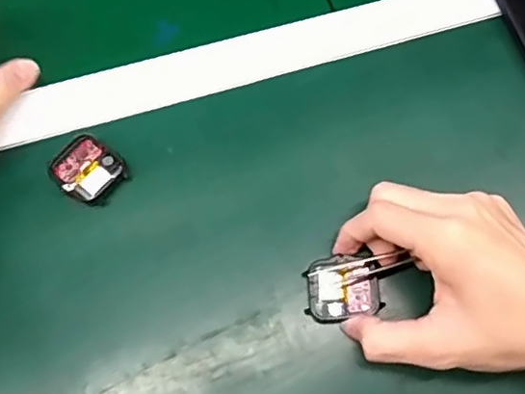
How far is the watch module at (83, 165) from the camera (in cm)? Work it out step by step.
Endpoints: (65, 193), (110, 148)
Actual span ~ 4.3 cm
Span in the image = sqrt((110 - 65)**2 + (193 - 148)**2) = 64 px
Focal length ~ 580 px
Distance from the camera = focal length * actual span / span in the image = 580 * 4.3 / 64 = 39.0 cm
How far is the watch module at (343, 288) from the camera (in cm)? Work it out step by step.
Endpoints: (306, 288), (380, 288)
Actual span ~ 4.6 cm
Span in the image = 380 - 306 = 74 px
Distance from the camera = focal length * actual span / span in the image = 580 * 4.6 / 74 = 36.1 cm
